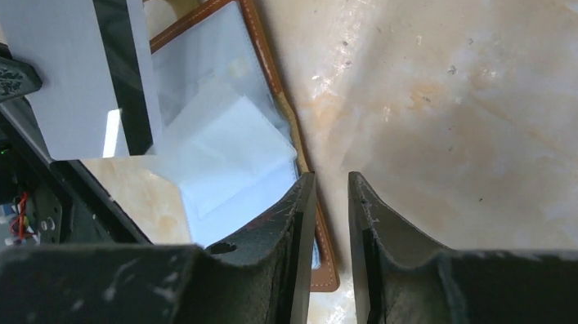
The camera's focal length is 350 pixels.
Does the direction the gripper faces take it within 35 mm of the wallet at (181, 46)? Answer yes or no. No.
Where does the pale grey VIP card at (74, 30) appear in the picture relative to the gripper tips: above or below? Above.
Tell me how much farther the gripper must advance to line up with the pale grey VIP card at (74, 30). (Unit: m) 0.051 m.
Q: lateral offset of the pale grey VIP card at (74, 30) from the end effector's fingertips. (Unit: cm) Left 11.2 cm.
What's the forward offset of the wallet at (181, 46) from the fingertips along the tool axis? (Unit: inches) 3.2 in.
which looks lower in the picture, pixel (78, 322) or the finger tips Pixel (78, 322).
